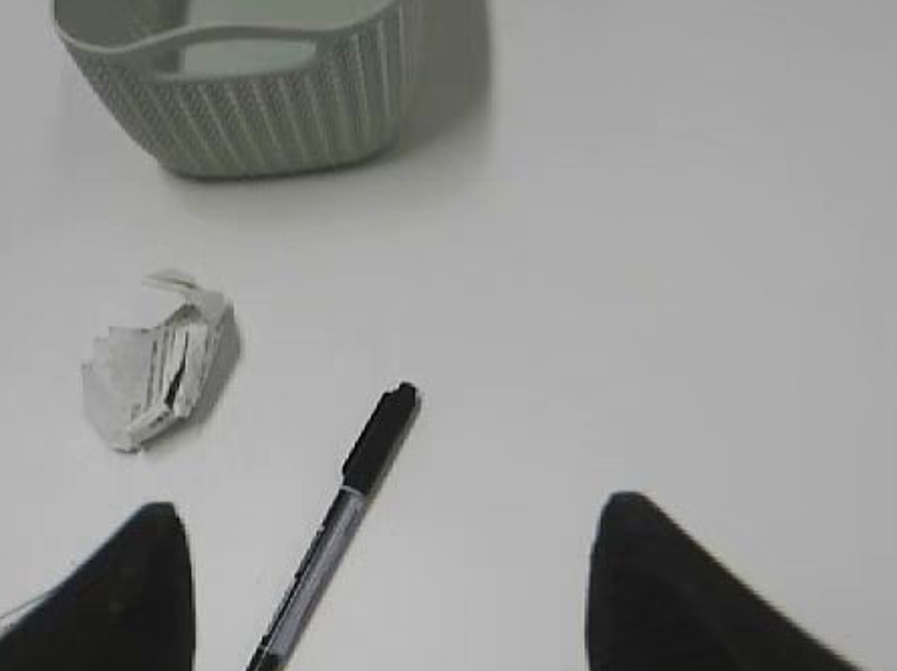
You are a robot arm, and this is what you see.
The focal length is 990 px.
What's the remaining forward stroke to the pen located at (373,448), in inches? About 8.6 in.
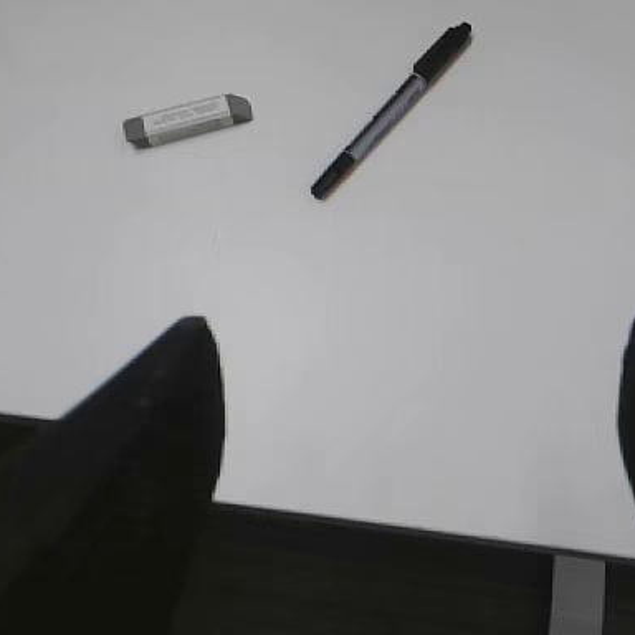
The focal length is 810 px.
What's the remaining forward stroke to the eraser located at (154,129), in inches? About 11.9 in.
